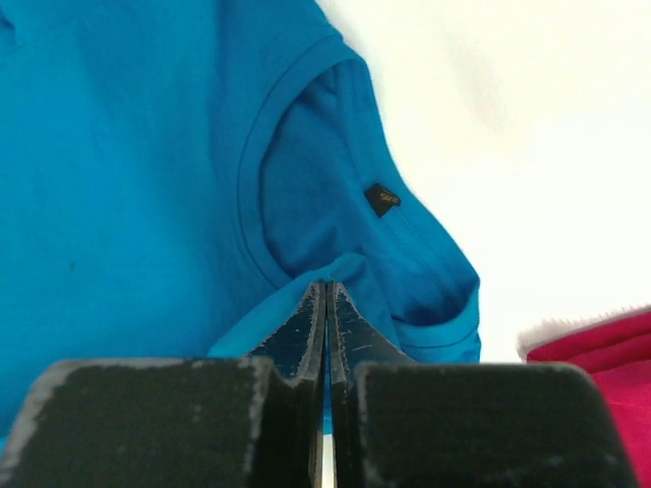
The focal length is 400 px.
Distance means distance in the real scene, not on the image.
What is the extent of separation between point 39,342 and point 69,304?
0.05 m

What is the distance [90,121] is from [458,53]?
24.4 centimetres

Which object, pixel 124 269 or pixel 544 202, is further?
pixel 124 269

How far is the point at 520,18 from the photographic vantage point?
197 millimetres

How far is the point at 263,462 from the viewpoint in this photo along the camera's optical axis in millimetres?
38

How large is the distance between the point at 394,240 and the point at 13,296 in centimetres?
32.1

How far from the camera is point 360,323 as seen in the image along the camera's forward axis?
0.333 ft

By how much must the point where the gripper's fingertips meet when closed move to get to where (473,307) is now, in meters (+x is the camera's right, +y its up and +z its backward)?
(0.081, -0.017, -0.070)

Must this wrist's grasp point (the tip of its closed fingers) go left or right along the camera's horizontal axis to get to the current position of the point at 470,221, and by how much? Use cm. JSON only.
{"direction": "right", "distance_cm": 8.0}

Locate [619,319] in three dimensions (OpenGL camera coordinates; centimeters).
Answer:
(15.6, -3.9, -21.2)

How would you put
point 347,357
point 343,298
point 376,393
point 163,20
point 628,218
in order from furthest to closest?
point 163,20, point 628,218, point 343,298, point 347,357, point 376,393

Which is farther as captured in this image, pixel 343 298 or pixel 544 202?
pixel 544 202

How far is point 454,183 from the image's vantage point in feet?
0.73

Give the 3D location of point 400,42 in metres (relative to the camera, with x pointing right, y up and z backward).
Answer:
(0.038, 0.110, -0.213)

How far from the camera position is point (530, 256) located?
0.22 m

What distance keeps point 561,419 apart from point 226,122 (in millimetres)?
247

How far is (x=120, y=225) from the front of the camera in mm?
285

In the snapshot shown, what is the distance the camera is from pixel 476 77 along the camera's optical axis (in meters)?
0.21

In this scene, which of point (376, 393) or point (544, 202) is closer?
point (376, 393)

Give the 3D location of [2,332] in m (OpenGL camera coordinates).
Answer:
(-0.285, -0.075, -0.342)

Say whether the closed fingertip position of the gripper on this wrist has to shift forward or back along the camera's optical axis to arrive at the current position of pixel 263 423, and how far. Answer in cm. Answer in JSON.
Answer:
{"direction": "back", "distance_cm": 11.2}

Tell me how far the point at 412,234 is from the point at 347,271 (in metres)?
0.04

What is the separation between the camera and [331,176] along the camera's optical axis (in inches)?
9.18

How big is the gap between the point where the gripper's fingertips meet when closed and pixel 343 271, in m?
0.08

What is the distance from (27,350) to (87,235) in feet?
0.43

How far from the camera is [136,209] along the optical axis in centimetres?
27.8

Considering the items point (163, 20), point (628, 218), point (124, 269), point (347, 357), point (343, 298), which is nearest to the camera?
point (347, 357)
